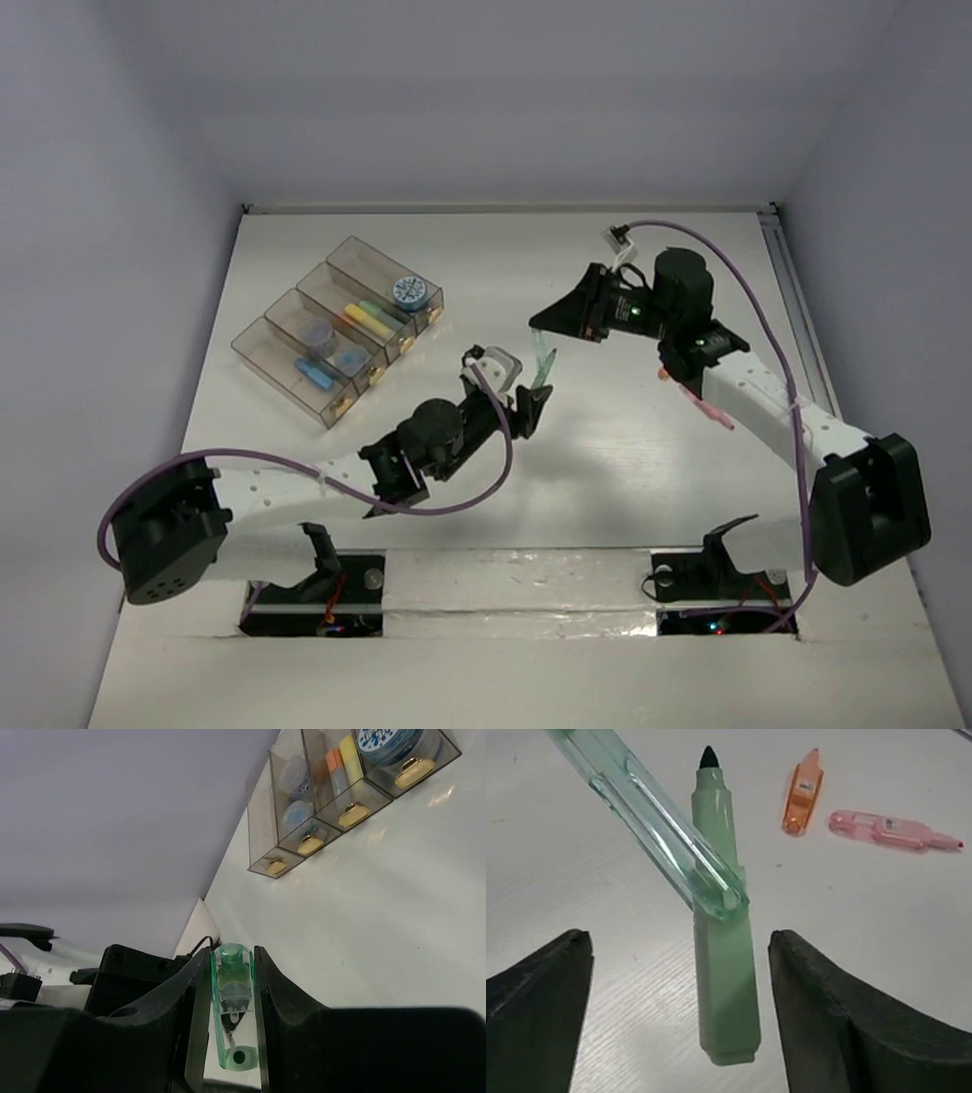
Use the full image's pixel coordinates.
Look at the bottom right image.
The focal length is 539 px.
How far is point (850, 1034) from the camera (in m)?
0.08
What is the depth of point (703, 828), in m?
0.13
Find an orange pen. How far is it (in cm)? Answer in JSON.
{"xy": [802, 792], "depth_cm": 47.4}
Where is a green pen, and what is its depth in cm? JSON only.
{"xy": [721, 942], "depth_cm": 12.9}
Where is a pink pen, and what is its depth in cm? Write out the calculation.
Position in the image: (892, 828)
Opposite edges: (827, 820), (964, 846)
Size in pixels = √((964 - 827)² + (846 - 820)²) = 139 px
True size ≈ 12.2 cm
Distance from the camera = focal length · true size / size in pixels = 539 · 12.2 / 139 = 47.3 cm
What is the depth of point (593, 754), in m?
0.12
